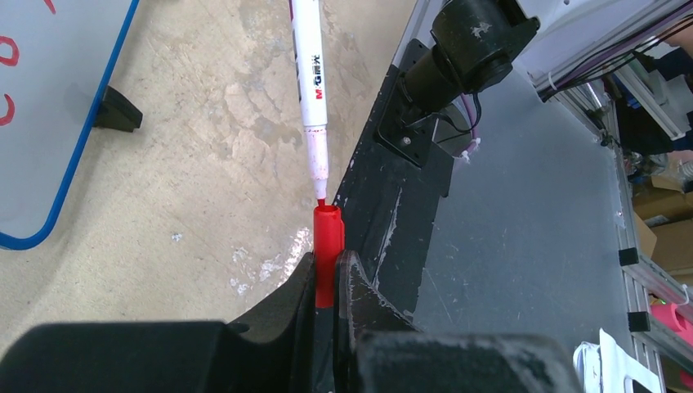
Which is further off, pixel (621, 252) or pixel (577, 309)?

pixel (621, 252)

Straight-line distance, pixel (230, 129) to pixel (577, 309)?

about 0.493m

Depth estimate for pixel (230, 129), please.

about 0.298m

